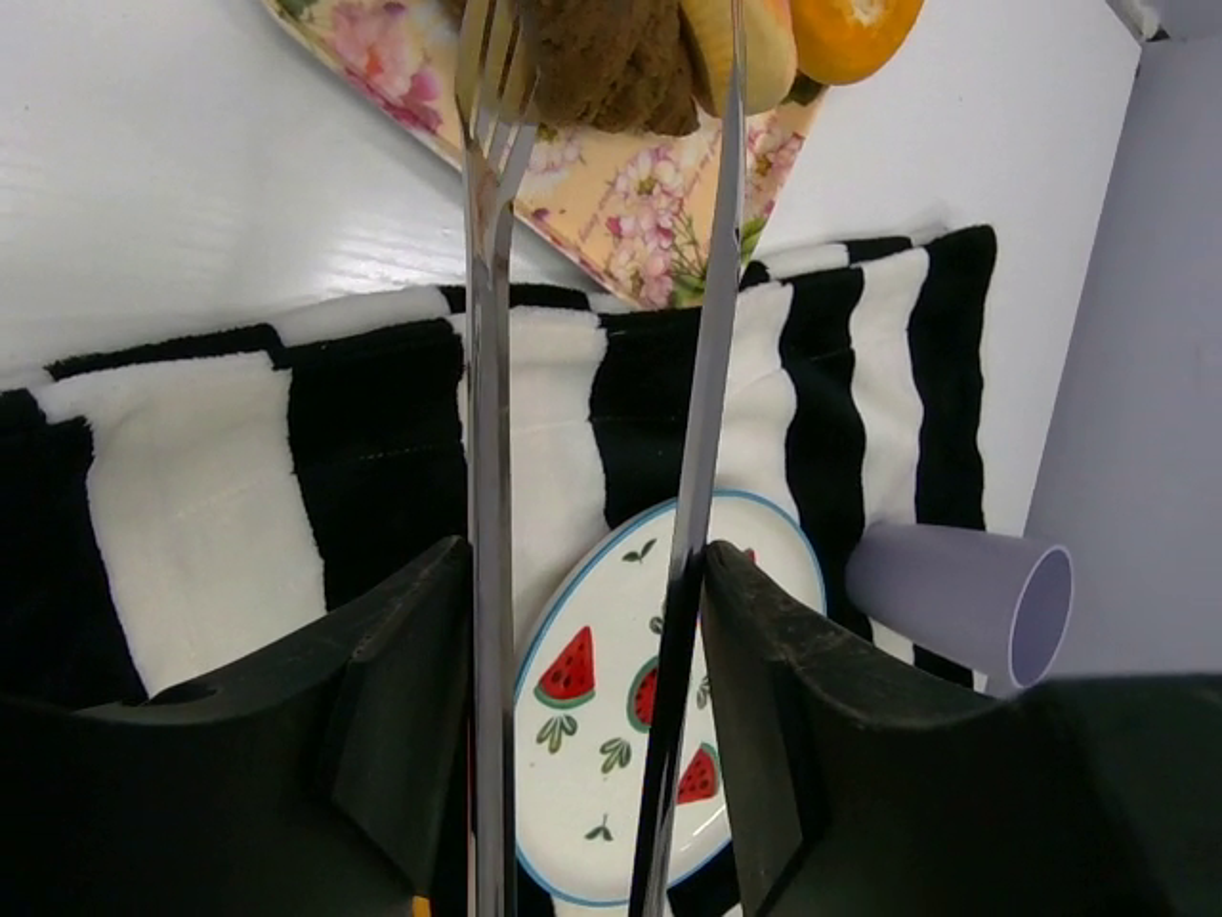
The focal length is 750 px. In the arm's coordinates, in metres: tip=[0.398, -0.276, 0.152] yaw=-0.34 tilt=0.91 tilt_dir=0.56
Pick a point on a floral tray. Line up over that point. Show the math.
Floral tray: pixel (617, 201)
Going straight down, the gripper lands at: (357, 454)
Gap right in the picture: about 0.110 m
Gap up in the picture: about 0.087 m
Picture right, in the arm's axes = (cos(yaw), sin(yaw)) = (cos(-0.34), sin(-0.34)) = (0.943, -0.333)
Picture up, in the arm's axes = (-sin(yaw), cos(yaw)) = (0.333, 0.943)
Move = gap right * picture right + gap up * picture up = 0.110 * (0.943, -0.333) + 0.087 * (0.333, 0.943) = (0.133, 0.045) m
New position = tip + move = (0.398, -0.276) + (0.133, 0.045) = (0.531, -0.231) m
Length of the move = sqrt(0.133^2 + 0.045^2) = 0.140 m
Lined up before moving (within 0.02 m)? 0.140 >= 0.02, so no
